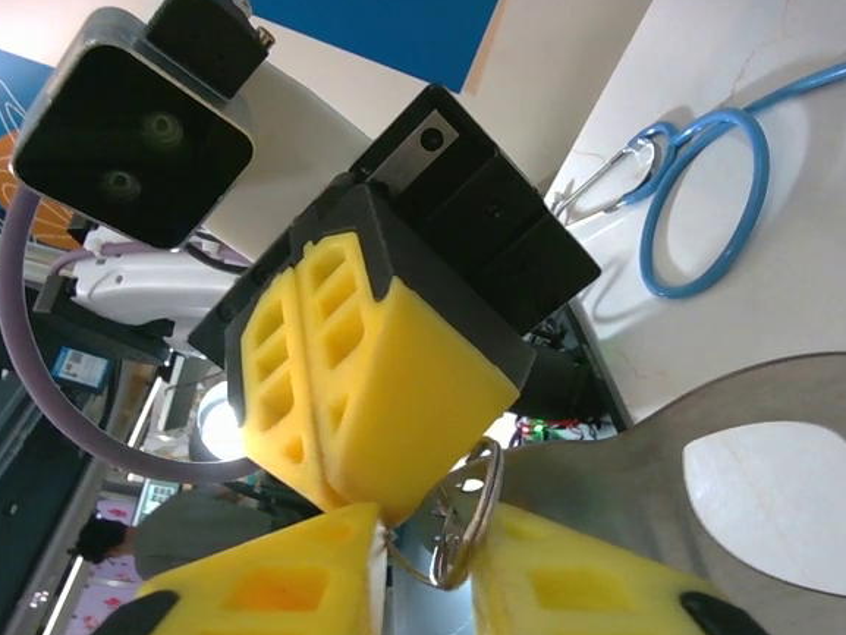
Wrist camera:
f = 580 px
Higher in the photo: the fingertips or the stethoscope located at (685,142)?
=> the stethoscope located at (685,142)
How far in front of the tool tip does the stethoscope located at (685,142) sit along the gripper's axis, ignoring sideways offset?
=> 38.4 centimeters
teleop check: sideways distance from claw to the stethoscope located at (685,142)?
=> right: 19.6 centimeters
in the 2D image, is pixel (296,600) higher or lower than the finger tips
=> lower
